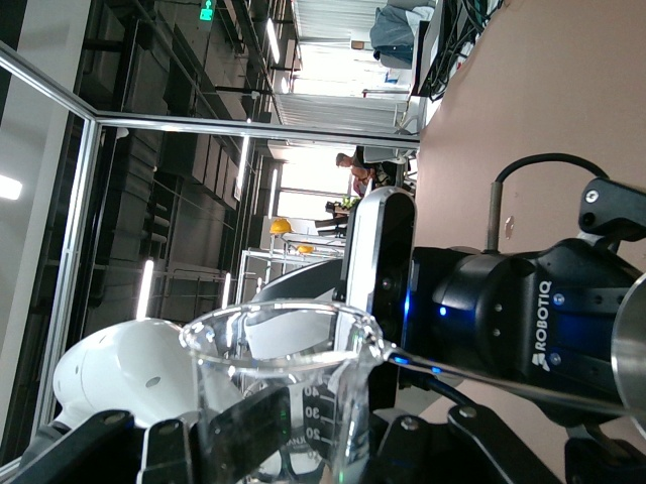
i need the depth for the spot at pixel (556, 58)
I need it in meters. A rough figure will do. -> 0.48 meters.
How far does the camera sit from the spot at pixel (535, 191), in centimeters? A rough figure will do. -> 50 centimeters.
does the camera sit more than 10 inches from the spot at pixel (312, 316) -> No.
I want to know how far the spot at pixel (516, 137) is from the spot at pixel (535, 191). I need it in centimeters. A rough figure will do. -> 12 centimeters.
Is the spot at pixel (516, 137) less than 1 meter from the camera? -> Yes.
